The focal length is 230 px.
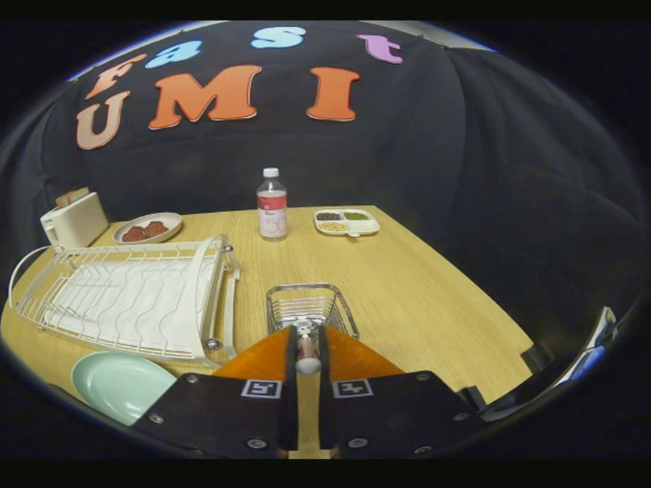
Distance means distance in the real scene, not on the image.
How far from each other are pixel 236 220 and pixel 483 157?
887 millimetres

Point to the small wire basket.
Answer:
[310,306]

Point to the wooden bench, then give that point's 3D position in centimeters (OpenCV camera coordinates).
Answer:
(409,290), at (15.1, 9.3, 39.2)

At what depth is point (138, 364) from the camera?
0.18m

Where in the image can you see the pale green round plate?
[119,385]

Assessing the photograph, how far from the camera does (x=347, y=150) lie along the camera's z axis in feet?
2.31

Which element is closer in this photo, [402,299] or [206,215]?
[402,299]

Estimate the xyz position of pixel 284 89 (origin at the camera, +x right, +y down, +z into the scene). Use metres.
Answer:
(-0.104, -0.525, 0.539)

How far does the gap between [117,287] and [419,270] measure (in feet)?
1.96

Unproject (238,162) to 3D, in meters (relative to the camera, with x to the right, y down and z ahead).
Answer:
(-0.258, -0.288, 0.639)

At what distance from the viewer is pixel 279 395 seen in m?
0.07

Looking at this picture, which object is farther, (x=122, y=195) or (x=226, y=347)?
(x=122, y=195)

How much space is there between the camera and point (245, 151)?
24.67 inches

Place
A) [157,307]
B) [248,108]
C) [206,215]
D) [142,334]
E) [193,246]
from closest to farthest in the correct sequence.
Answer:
1. [142,334]
2. [157,307]
3. [193,246]
4. [248,108]
5. [206,215]

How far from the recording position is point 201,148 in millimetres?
581

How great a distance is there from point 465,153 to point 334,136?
0.52m

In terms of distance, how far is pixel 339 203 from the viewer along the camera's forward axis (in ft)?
2.64

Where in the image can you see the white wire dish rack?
(126, 297)

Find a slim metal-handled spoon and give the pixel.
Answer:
(307, 353)

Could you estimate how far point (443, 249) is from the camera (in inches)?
37.72

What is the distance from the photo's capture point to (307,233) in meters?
0.58

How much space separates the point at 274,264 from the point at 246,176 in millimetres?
394
